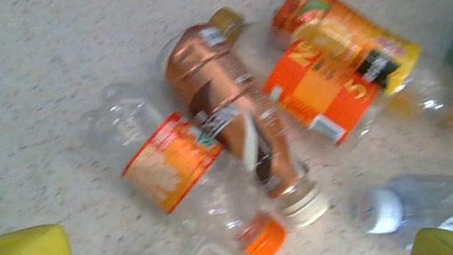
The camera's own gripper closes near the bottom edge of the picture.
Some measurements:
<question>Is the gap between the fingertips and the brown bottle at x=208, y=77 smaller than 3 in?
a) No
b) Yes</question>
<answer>a) No</answer>
